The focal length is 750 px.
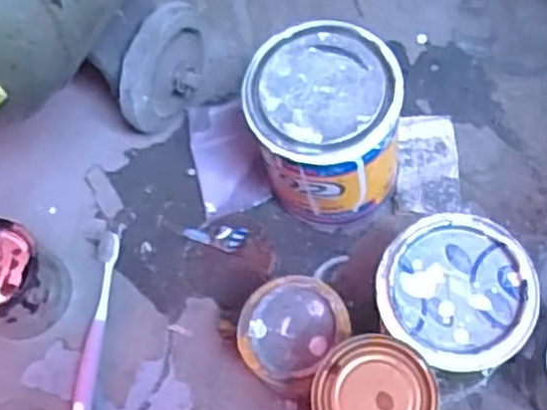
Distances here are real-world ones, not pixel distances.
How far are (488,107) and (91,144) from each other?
1.136 feet

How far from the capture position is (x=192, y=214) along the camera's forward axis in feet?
2.060

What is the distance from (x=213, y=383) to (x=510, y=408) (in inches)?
8.74

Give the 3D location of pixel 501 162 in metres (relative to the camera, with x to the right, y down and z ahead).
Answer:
(0.191, -0.035, 0.620)

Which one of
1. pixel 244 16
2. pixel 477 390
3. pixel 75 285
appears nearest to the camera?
pixel 477 390

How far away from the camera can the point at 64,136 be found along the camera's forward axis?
67.3 centimetres

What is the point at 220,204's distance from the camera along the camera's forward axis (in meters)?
0.627

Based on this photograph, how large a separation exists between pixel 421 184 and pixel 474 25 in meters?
0.173

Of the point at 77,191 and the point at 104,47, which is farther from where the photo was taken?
the point at 77,191

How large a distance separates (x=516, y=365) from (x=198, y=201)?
28.4 cm

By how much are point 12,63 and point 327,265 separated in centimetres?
30.4

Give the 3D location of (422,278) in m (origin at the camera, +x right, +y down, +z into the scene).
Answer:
(0.095, 0.047, 0.476)

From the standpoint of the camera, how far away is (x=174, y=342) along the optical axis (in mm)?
591

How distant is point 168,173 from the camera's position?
64.6 cm

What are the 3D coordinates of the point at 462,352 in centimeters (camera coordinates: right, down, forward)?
(11.6, 9.1, 45.7)

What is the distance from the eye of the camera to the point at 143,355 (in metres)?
0.589

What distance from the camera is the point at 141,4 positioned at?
595 millimetres

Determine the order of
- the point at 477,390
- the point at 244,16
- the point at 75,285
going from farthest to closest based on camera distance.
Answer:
1. the point at 244,16
2. the point at 75,285
3. the point at 477,390

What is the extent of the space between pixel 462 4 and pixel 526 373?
0.341m

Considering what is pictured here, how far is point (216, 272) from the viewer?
609mm

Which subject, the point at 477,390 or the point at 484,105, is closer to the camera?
the point at 477,390

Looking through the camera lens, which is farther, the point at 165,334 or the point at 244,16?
the point at 244,16

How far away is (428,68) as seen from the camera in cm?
65.9
